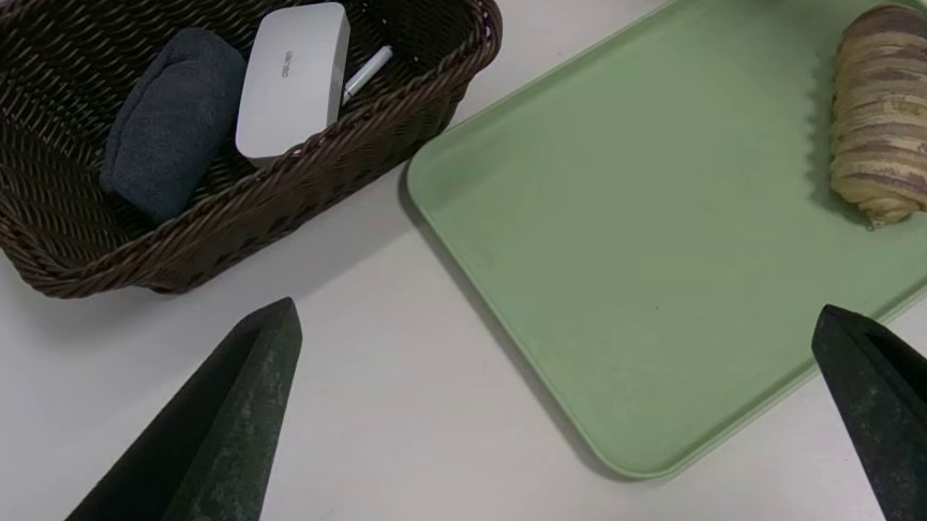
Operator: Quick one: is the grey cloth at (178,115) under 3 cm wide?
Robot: No
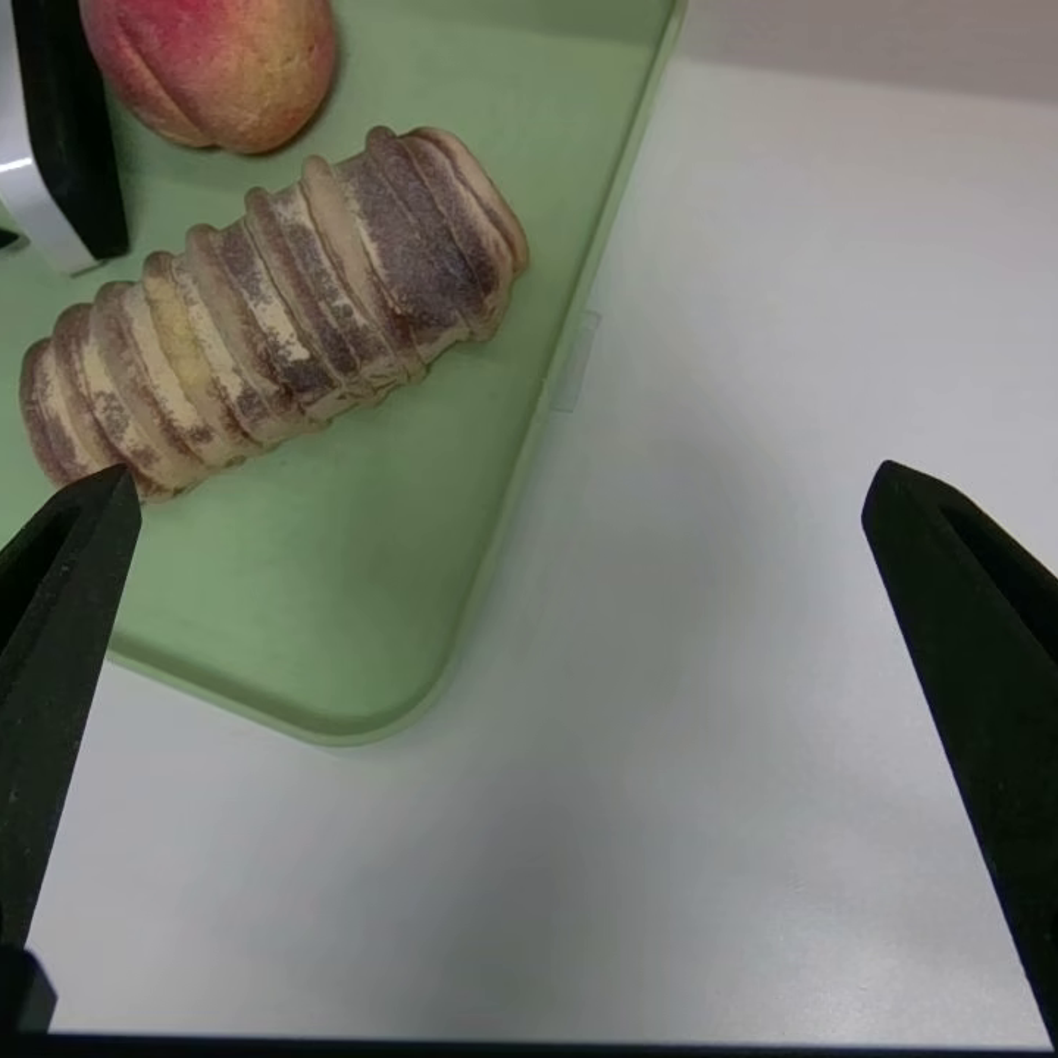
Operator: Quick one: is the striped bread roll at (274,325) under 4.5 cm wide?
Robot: No
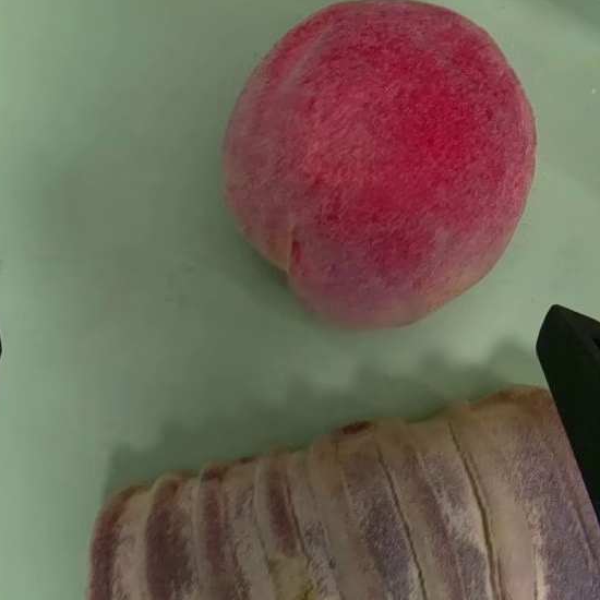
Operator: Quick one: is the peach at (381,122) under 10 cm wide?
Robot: Yes
